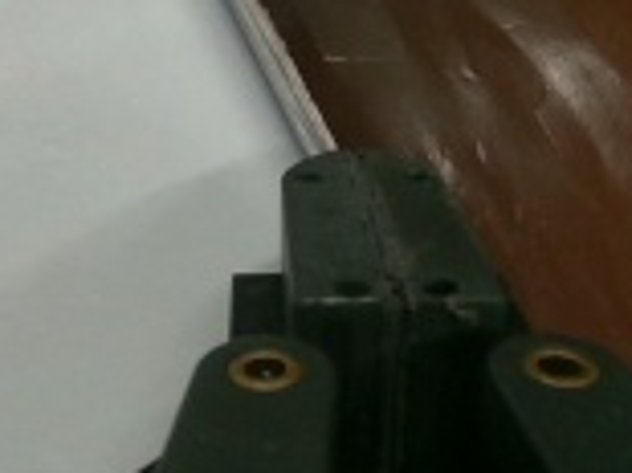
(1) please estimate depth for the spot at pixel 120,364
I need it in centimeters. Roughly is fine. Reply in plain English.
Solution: Along the camera's viewing axis, the spot at pixel 120,364 is 13 centimeters out.
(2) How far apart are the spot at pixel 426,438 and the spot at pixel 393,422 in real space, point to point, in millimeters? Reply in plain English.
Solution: The 3D distance between the spot at pixel 426,438 and the spot at pixel 393,422 comes to 3 millimeters.
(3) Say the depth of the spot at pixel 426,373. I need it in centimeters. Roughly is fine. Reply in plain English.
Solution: Seen from the camera, the spot at pixel 426,373 lies at a depth of 8 centimeters.
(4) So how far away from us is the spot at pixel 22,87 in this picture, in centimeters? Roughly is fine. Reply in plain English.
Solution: The camera is separated from the spot at pixel 22,87 by 14 centimeters.
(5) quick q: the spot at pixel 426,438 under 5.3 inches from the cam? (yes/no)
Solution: Yes
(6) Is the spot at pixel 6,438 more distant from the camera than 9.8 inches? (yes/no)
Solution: No
